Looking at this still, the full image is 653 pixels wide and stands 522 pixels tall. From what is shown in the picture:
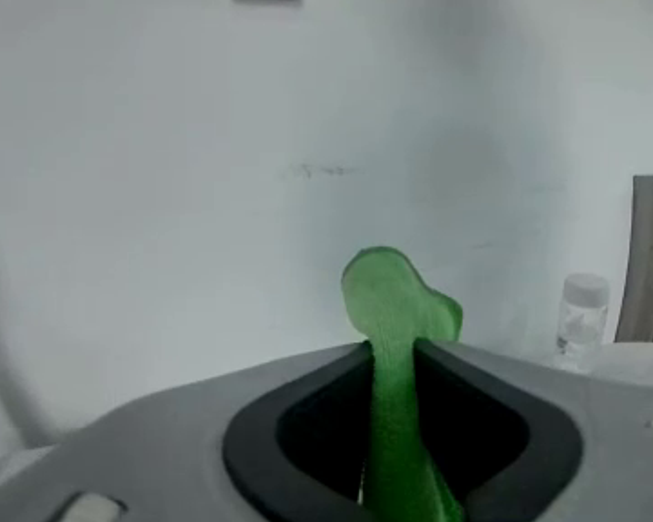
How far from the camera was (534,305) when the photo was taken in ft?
1.52

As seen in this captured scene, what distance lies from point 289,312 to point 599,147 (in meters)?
0.78

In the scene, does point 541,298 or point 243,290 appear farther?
point 541,298

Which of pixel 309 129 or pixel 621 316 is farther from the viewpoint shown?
pixel 621 316

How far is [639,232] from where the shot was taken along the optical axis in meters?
0.50

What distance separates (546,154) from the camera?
38.7cm

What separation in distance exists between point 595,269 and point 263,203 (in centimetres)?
79.0

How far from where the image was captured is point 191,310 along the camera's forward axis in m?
0.34

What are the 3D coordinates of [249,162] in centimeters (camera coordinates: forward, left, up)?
(30.8, 9.2, 11.0)

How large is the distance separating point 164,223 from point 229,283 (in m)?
0.10

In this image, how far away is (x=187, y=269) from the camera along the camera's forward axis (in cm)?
32.6

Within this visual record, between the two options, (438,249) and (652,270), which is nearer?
(438,249)

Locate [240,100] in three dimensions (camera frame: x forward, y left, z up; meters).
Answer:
(0.287, 0.108, 0.178)

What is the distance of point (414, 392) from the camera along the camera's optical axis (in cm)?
10.4

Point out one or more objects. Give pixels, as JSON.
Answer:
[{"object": "cloth", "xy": [410, 472]}]

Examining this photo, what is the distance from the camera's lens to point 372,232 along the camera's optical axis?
357 mm

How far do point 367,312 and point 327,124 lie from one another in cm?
27.3

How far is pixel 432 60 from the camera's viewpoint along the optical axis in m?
0.31
